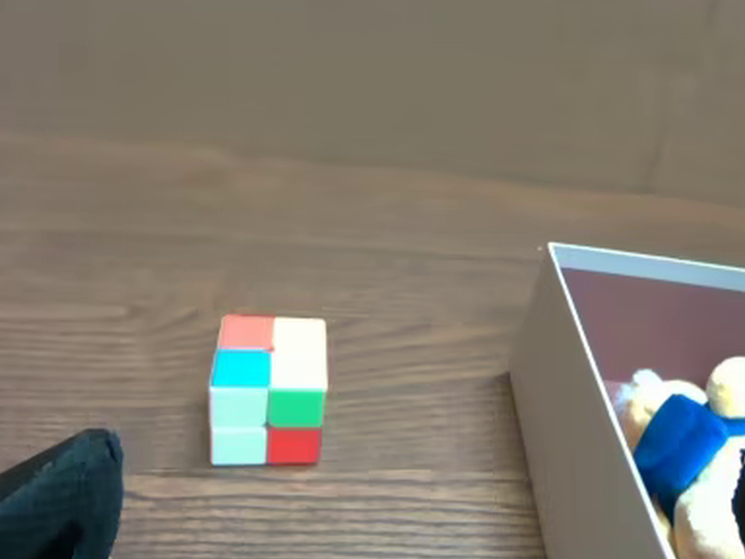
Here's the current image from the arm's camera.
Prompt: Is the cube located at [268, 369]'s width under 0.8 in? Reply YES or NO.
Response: NO

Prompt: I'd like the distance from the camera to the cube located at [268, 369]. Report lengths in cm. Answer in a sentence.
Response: From the lens, the cube located at [268, 369] is about 27.7 cm away.

